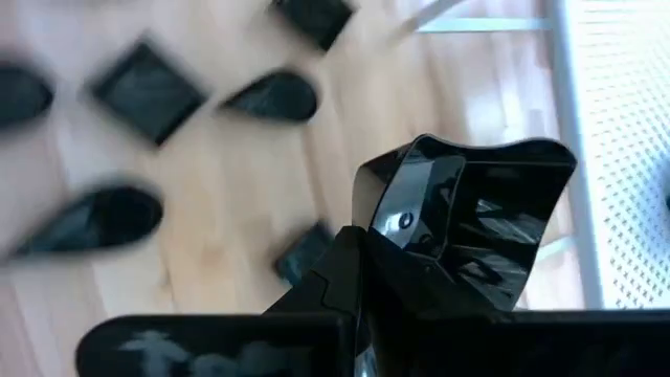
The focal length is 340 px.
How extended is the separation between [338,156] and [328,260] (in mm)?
253

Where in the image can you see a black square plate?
(476, 214)

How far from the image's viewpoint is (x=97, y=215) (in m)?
0.24

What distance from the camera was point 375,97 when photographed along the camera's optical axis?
0.35 meters

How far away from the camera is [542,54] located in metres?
0.46

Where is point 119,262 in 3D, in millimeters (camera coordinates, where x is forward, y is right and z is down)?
(250, -158, 56)

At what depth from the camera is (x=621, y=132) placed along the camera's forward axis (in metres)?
0.26

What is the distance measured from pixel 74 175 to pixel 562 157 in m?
0.29

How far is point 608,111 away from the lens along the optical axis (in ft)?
0.83

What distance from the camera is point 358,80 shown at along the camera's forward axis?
0.34 m

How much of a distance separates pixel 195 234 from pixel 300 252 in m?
0.09

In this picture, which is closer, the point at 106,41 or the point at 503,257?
the point at 503,257

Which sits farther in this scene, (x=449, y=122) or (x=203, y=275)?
(x=449, y=122)

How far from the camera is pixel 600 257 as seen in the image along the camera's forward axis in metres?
0.25

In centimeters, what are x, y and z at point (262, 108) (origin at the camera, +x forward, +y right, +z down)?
(28.2, -5.9, -6.4)

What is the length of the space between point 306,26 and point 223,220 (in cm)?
18.6

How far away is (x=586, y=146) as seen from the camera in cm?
24.0

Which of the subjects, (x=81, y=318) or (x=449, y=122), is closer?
(x=81, y=318)
